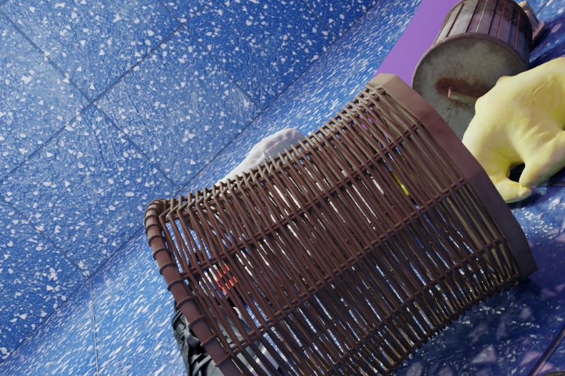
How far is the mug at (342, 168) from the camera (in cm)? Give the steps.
Edge pixels: (302, 150), (394, 176)
Real size ≈ 12.1 cm
Size in pixels = √((394 − 302)² + (176 − 150)²) = 96 px
Focal length ≈ 650 px
Distance = focal length × real size / size in pixels = 650 × 12.1 / 96 = 81.9 cm
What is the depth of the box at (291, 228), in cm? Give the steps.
Edge pixels: (271, 164), (293, 289)
Real size ≈ 17.1 cm
Size in pixels = √((293 − 271)² + (289 − 164)²) = 127 px
Distance = focal length × real size / size in pixels = 650 × 17.1 / 127 = 87.5 cm
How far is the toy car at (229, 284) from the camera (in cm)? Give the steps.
Edge pixels: (223, 263), (244, 305)
Real size ≈ 6.8 cm
Size in pixels = √((244 − 223)² + (305 − 263)²) = 47 px
Distance = focal length × real size / size in pixels = 650 × 6.8 / 47 = 94.0 cm
